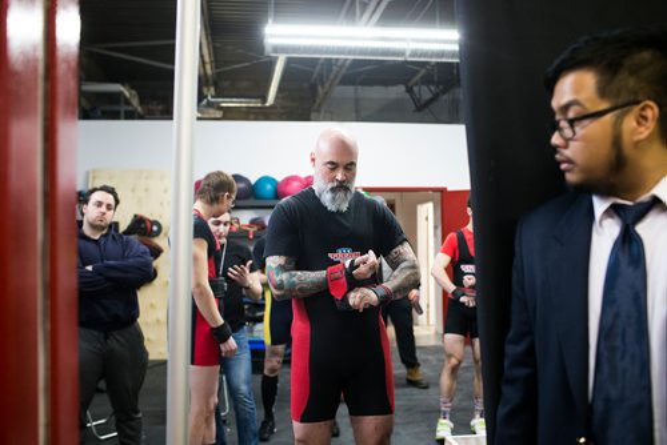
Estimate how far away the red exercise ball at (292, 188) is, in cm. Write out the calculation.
Endpoints: (277, 191), (305, 179)
True span ≈ 38.4 cm
Apparent span = √((305 − 277)² + (191 − 179)²) = 30 px
Focal length ≈ 540 px
Distance from the camera = focal length × true span / apparent span = 540 × 38.4 / 30 = 691.2 cm
